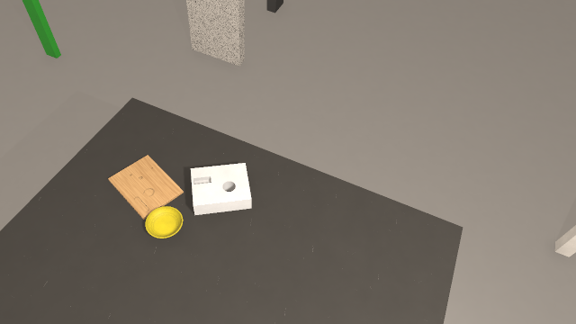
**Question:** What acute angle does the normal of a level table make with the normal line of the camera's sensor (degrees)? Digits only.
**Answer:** 38

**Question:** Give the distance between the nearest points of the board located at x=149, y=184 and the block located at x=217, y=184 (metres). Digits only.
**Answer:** 0.024

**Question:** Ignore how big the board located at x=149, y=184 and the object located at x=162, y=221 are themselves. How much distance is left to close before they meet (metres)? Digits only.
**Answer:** 0.010

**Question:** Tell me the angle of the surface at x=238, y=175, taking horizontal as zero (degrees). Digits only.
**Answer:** 0

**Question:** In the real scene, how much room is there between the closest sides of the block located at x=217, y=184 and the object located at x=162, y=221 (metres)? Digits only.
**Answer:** 0.030

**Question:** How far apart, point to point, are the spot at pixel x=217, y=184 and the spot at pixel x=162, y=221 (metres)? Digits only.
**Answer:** 0.161

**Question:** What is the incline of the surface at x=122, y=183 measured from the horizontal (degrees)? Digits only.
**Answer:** 0

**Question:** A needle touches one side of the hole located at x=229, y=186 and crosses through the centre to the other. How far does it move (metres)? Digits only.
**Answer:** 0.032

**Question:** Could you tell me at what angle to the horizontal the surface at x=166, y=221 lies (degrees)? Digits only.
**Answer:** 0

